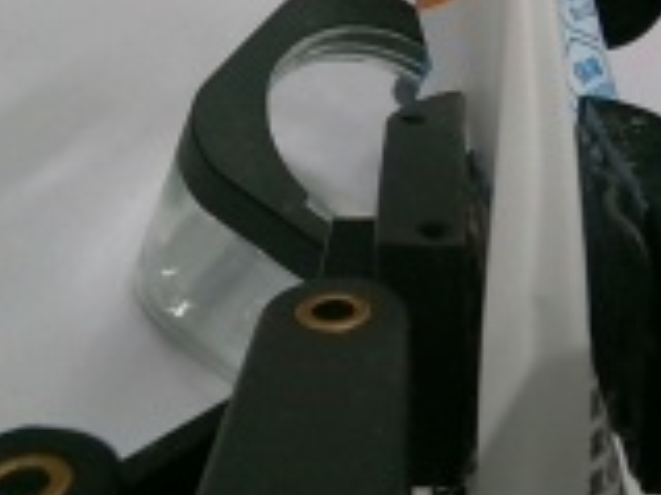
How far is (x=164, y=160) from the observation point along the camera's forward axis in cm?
27.1

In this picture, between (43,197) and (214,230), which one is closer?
(214,230)

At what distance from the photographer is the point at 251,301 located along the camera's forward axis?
20.9 cm

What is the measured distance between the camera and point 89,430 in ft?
0.756

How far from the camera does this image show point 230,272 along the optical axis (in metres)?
0.203

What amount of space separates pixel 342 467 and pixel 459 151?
0.046m

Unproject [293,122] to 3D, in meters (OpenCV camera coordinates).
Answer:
(-0.011, -0.040, 0.288)

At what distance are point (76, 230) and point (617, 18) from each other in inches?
5.98

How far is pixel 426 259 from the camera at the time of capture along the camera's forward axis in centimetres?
8.0

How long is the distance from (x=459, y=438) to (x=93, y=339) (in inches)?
6.83

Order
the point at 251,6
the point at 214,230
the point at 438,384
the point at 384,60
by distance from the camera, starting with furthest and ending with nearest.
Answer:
the point at 251,6 > the point at 384,60 > the point at 214,230 > the point at 438,384

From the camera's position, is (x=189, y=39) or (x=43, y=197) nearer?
(x=43, y=197)

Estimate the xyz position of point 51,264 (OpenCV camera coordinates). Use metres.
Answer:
(-0.072, 0.004, 0.246)

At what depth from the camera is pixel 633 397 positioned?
0.265 feet

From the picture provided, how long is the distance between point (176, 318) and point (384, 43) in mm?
86

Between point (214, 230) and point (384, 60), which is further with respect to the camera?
point (384, 60)

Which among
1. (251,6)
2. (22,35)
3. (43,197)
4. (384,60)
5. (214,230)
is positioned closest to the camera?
(214,230)

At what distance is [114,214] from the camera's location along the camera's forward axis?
0.258 m

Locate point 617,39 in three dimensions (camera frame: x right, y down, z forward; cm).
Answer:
(7.0, -5.1, 21.1)

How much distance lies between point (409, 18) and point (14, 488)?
0.172 m

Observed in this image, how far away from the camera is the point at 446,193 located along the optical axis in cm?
8.8

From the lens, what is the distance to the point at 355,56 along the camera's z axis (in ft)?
0.706

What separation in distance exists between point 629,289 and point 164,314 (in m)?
0.171
